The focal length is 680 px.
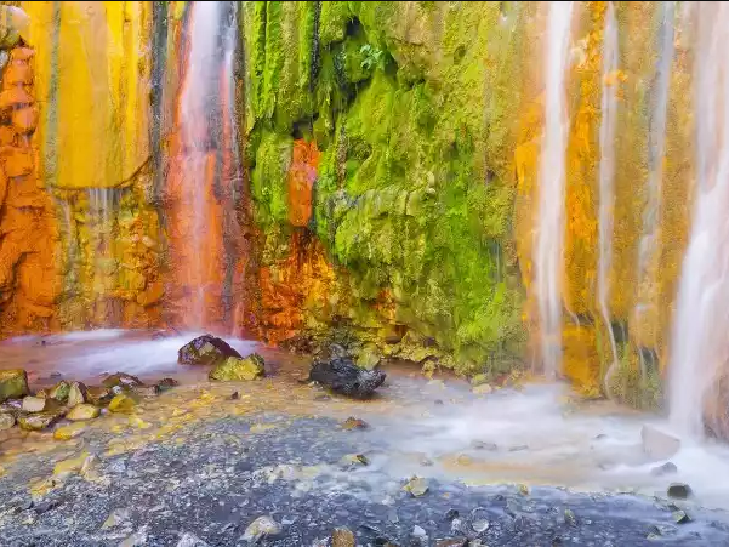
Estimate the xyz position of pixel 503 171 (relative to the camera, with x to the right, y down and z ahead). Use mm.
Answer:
(1474, -1083, 7347)

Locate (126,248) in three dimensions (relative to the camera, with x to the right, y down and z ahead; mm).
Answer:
(-4238, -454, 11932)

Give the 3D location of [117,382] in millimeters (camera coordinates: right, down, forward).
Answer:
(-2908, 1282, 7861)

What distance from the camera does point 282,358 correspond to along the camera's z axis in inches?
384

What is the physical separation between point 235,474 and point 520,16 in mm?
5219

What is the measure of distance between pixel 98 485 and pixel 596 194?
16.1ft

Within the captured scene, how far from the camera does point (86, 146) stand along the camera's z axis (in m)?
11.7

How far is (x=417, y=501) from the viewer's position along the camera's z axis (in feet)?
14.9

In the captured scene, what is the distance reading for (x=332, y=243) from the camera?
9.56m

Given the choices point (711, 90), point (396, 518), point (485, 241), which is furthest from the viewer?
point (485, 241)

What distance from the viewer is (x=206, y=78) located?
1159 cm

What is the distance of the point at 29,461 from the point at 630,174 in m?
5.65

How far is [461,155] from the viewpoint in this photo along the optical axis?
25.6ft

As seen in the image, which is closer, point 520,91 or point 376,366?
point 520,91

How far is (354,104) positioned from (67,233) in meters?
5.99

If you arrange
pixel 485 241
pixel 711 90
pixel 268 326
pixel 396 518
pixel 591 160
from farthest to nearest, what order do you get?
pixel 268 326 > pixel 485 241 > pixel 591 160 > pixel 711 90 > pixel 396 518

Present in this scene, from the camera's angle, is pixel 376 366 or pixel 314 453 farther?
pixel 376 366

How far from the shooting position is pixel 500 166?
7.36 m

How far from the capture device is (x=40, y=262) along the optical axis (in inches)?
466

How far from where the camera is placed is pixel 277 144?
34.2 feet

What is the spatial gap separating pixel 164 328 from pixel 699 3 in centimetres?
948

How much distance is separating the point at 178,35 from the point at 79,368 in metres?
6.10
